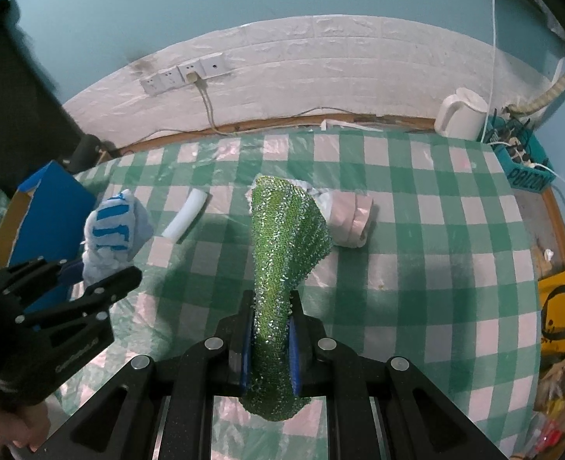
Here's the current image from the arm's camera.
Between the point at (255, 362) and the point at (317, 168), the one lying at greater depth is the point at (317, 168).
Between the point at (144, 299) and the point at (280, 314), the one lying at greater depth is the point at (144, 299).
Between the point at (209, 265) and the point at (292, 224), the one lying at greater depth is the point at (209, 265).
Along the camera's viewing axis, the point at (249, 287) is 0.225 meters out.
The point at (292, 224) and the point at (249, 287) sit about 0.140 meters from each other.
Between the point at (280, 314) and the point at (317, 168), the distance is 0.204 meters.
